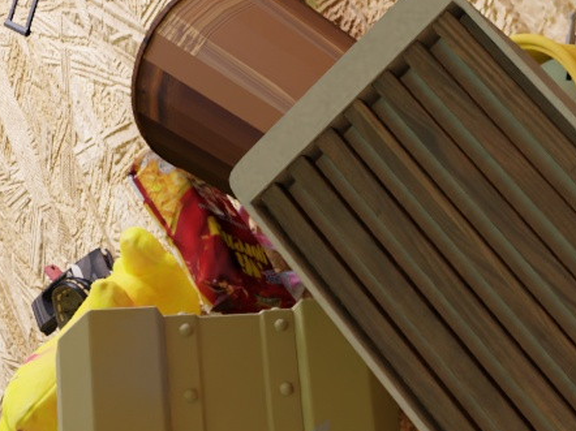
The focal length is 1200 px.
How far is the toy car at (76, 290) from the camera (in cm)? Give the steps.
Endpoints: (107, 250), (38, 329)
True span ≈ 9.4 cm
Span in the image = √((107 - 38)² + (329 - 250)²) = 105 px
Distance = focal length × true span / span in the image = 1200 × 9.4 / 105 = 107.4 cm
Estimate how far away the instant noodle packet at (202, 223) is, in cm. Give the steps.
Endpoints: (155, 155), (252, 312)
True span ≈ 12.2 cm
Span in the image = √((252 - 155)² + (312 - 155)²) = 185 px
Distance = focal length × true span / span in the image = 1200 × 12.2 / 185 = 79.1 cm
